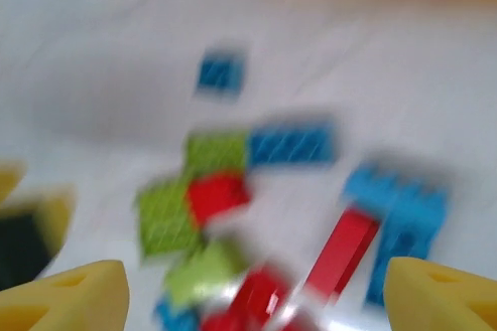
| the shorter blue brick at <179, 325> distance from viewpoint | 33.1 cm. |
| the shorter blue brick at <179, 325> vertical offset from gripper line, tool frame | 22.1 cm down. |
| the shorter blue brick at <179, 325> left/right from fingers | 6.0 cm to the left. |
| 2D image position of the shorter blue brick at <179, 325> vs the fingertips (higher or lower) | Lower. |
